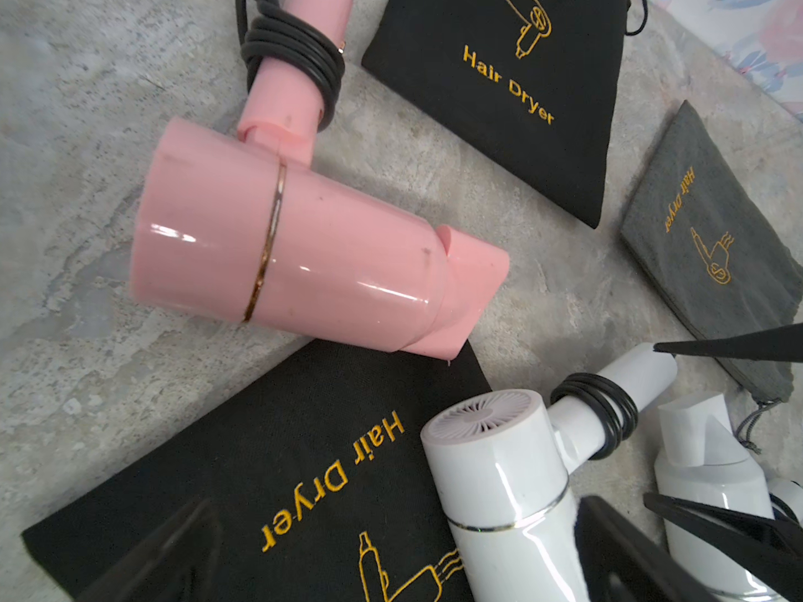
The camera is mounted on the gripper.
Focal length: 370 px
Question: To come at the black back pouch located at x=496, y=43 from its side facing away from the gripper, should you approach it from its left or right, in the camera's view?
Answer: Right.

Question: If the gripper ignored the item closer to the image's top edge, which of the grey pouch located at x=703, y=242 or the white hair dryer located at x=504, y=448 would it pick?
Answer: The white hair dryer.

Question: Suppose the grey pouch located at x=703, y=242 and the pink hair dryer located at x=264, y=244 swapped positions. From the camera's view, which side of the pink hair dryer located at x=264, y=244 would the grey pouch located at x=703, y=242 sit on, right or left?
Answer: Left.

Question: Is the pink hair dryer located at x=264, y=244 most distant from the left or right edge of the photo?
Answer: Right.

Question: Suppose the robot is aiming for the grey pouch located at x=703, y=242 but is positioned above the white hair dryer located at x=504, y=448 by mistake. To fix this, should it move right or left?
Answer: Right.

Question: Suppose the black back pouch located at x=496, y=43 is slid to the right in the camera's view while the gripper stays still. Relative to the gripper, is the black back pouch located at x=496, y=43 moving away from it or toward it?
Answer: Away from it.

